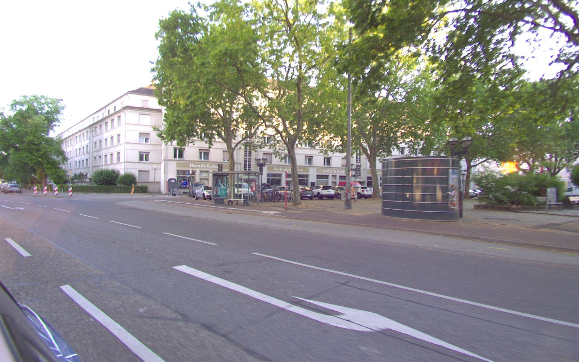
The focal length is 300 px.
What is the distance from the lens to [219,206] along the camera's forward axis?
22378mm

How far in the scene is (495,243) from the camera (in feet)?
30.1

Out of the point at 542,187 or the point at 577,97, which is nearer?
the point at 577,97

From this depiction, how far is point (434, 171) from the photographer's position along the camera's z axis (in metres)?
12.8

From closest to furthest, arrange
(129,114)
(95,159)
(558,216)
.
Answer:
1. (558,216)
2. (129,114)
3. (95,159)

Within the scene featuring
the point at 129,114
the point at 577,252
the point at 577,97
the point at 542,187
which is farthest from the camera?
the point at 129,114

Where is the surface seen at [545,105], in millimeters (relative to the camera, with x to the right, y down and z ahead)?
(14097, -3906, 16246)

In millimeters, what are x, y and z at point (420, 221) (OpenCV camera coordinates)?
(5805, 1738, 12873)

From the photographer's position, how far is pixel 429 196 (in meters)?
12.8

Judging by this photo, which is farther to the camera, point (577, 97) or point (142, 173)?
point (142, 173)

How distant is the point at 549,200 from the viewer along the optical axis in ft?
60.3

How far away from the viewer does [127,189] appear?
41228 mm

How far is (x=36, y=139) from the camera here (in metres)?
50.6

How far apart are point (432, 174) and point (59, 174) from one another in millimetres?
62738

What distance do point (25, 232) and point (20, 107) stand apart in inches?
2346

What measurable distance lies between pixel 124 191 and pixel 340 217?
117 ft

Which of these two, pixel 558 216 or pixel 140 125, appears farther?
pixel 140 125

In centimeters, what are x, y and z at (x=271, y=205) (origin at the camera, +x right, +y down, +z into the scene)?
(-105, 198, 2387)

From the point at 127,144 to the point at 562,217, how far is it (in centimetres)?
5186

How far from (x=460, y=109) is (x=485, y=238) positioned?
453 inches

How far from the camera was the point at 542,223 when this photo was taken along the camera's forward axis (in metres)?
12.5

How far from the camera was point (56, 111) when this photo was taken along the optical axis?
177 ft

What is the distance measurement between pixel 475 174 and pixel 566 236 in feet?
37.8
